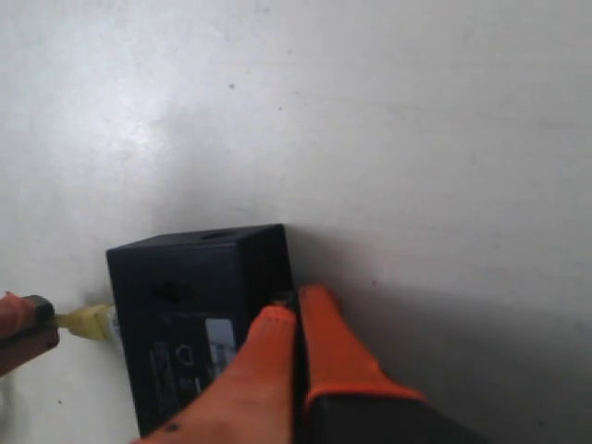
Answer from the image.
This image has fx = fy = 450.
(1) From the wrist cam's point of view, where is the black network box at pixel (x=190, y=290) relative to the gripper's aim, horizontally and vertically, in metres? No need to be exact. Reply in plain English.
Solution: The in-plane displacement between the gripper axis and the black network box amounts to 0.03 meters to the left and 0.01 meters up.
